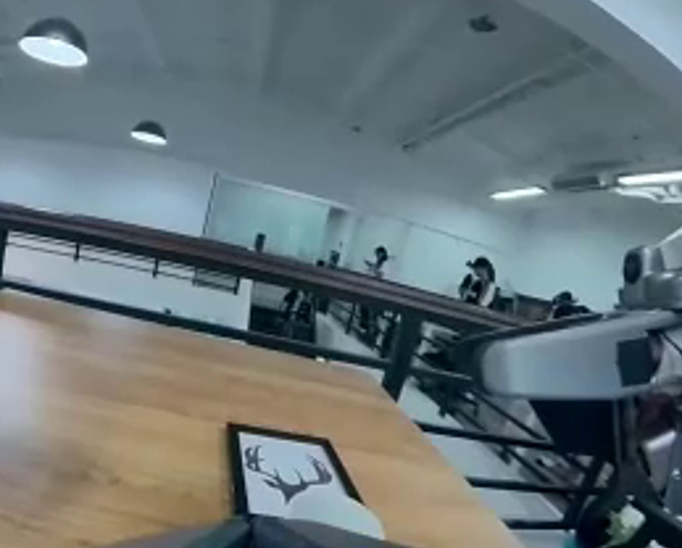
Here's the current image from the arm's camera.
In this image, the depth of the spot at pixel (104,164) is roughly 5.081 m.
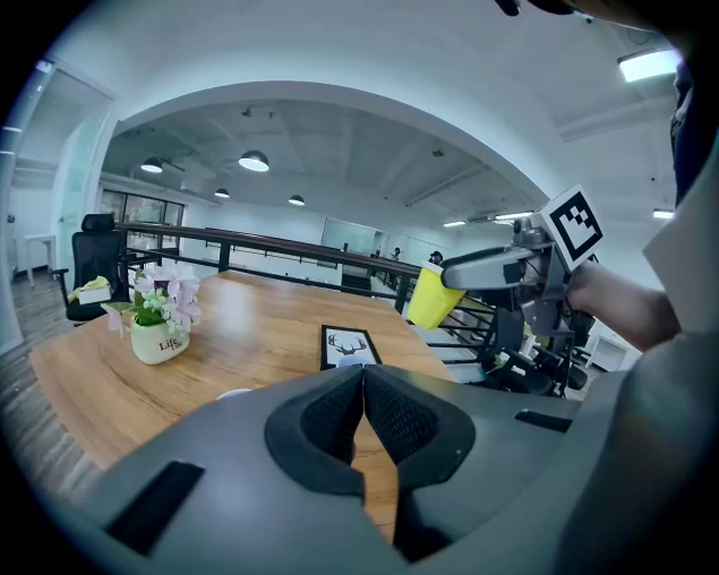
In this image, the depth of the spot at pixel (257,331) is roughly 0.431 m.
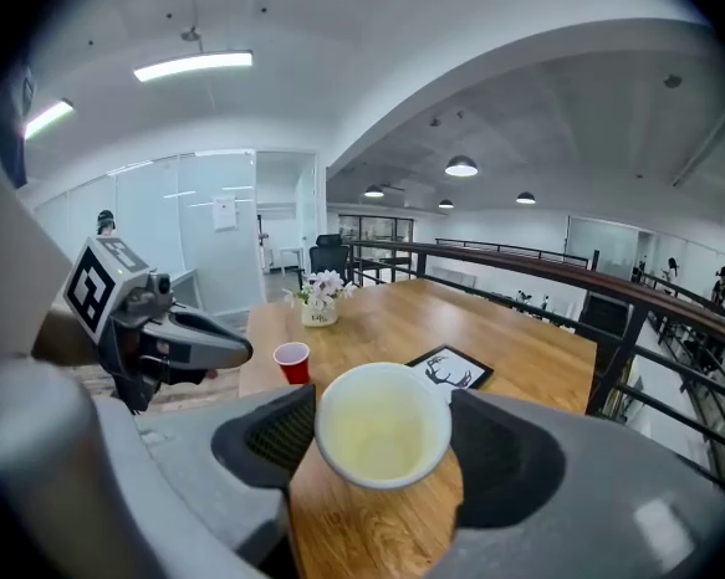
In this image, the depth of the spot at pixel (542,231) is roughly 3.696 m.
